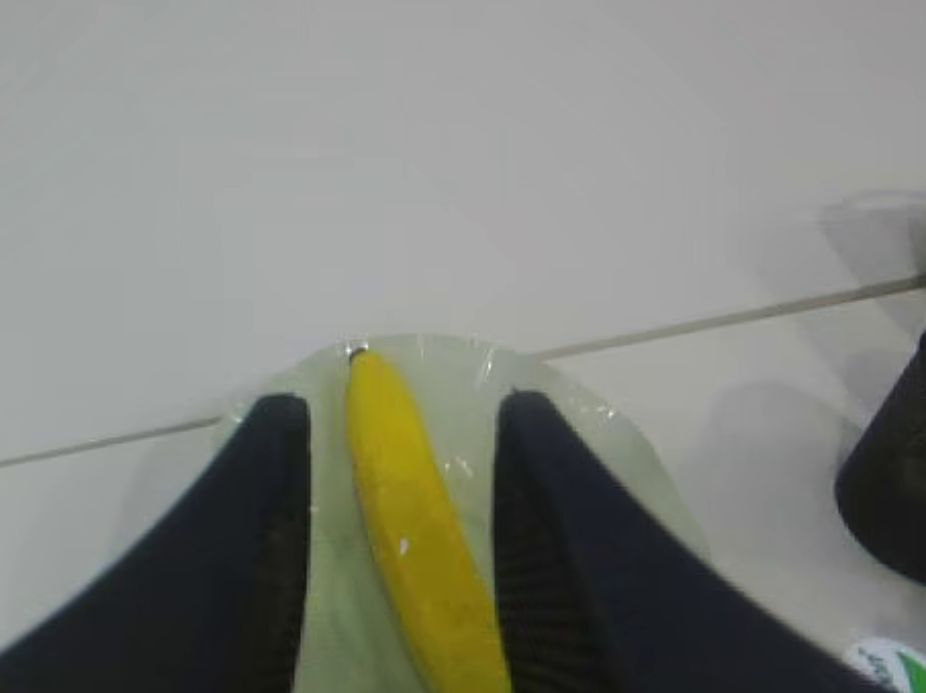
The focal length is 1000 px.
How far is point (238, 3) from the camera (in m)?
0.875
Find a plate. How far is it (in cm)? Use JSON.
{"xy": [358, 675], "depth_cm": 42.4}
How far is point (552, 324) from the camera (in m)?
0.608
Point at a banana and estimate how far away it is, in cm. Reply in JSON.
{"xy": [440, 597], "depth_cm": 41.3}
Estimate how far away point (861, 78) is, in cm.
90.8
